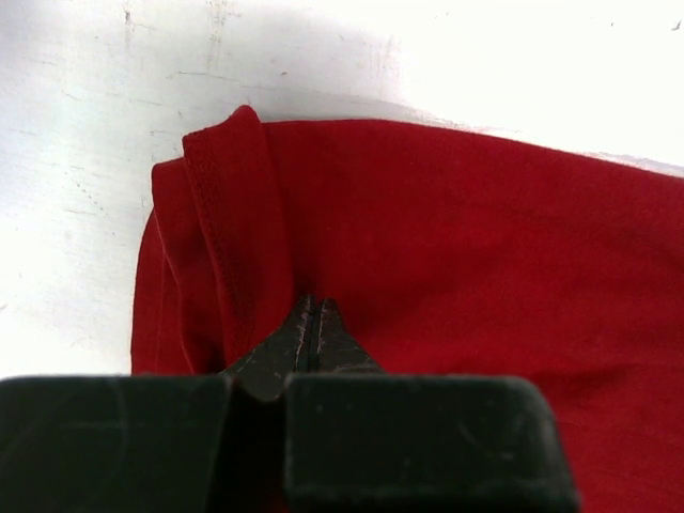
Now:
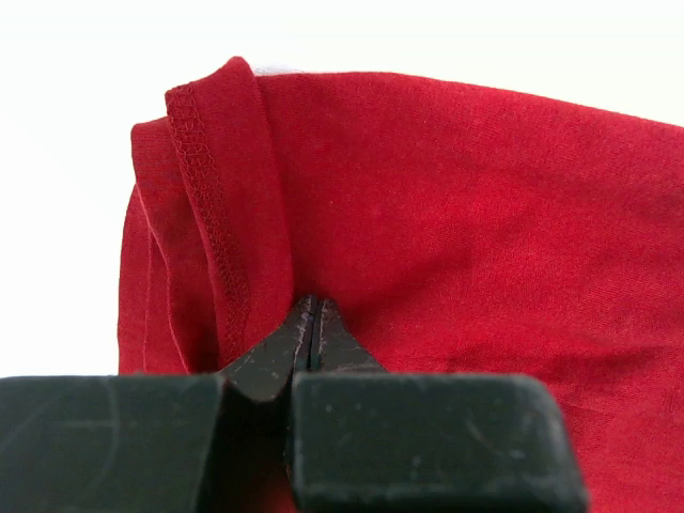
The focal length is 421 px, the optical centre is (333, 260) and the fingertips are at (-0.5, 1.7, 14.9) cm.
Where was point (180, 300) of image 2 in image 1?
[190, 317]
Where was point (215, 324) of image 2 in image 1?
[222, 336]
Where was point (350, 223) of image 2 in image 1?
[345, 249]
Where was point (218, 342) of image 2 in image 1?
[224, 351]
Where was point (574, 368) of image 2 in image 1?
[552, 383]
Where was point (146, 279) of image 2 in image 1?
[159, 300]
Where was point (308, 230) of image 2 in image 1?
[307, 253]
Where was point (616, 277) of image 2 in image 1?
[587, 301]
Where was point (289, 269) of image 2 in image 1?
[289, 285]
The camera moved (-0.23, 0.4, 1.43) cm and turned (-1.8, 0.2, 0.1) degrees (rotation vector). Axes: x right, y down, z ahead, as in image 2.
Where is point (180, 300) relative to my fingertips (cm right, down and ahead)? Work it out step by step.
Same point in image 1: (190, 317)
Lens distortion: small
Without the rotation = (190, 317) rotated by (1.8, -0.2, -0.1) degrees = (189, 304)
Disparity in x = 189 − 180 = 9 px, too small to triangulate
Depth ≈ 14.1 cm
Right of the camera = (x − centre x) × depth ÷ focal length = (180 − 333) × 14.1 ÷ 421 = -5.1 cm
Down from the camera = (y − centre y) × depth ÷ focal length = (300 − 260) × 14.1 ÷ 421 = 1.3 cm
From the fingertips = (right, down, depth) − fingertips = (-5.1, 1.3, 14.1) − (-0.5, 1.7, 14.9) = (-4.6, -0.4, -0.8) cm
Between the fingers? maybe
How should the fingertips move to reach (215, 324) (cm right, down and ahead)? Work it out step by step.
Same point in image 1: (222, 336)
Lens distortion: small
Without the rotation = (222, 336) rotated by (1.8, -0.2, -0.1) degrees = (221, 323)
Disparity in x = 221 − 215 = 6 px, too small to triangulate
Depth ≈ 14.5 cm
Right of the camera = (x − centre x) × depth ÷ focal length = (215 − 333) × 14.5 ÷ 421 = -4.1 cm
Down from the camera = (y − centre y) × depth ÷ focal length = (324 − 260) × 14.5 ÷ 421 = 2.2 cm
From the fingertips = (right, down, depth) − fingertips = (-4.1, 2.2, 14.5) − (-0.5, 1.7, 14.9) = (-3.6, 0.5, -0.4) cm
Between the fingers? maybe
